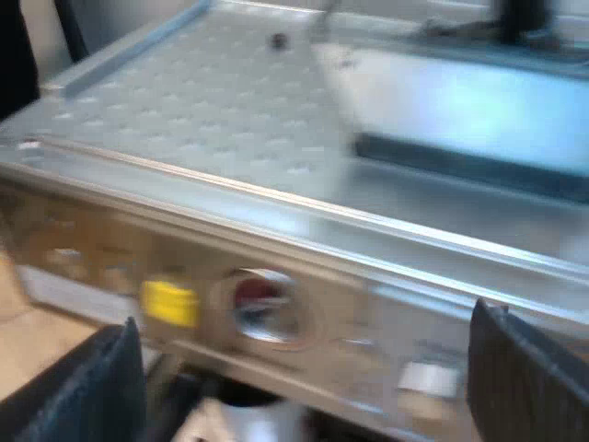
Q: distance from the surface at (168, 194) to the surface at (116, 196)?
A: about 22 mm
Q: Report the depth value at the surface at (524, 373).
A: about 92 mm
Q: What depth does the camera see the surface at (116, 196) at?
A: about 231 mm
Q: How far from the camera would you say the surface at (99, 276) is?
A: about 261 mm
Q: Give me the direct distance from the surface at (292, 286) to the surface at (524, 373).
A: about 126 mm
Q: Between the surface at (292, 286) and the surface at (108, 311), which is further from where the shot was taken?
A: the surface at (108, 311)
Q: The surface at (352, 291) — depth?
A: about 200 mm
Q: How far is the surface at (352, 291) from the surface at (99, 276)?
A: about 127 mm
